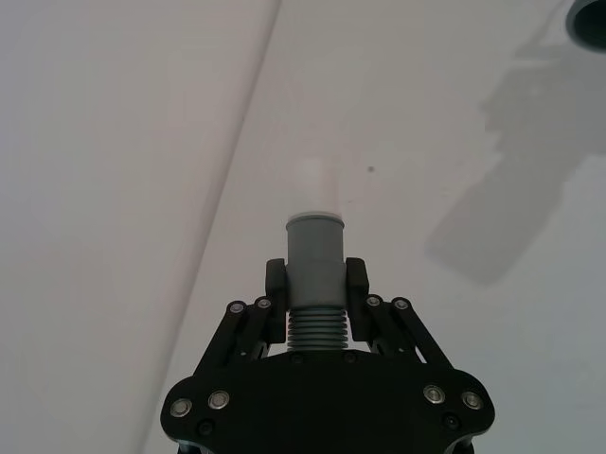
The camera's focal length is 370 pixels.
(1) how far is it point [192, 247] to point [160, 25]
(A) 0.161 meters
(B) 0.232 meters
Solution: (B) 0.232 meters
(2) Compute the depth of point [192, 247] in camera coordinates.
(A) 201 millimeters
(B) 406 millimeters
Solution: (B) 406 millimeters
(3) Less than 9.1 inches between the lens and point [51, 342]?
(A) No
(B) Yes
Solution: (A) No
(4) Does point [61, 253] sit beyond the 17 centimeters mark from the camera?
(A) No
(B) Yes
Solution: (B) Yes
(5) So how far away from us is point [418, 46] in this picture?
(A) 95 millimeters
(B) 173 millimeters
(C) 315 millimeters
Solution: (C) 315 millimeters
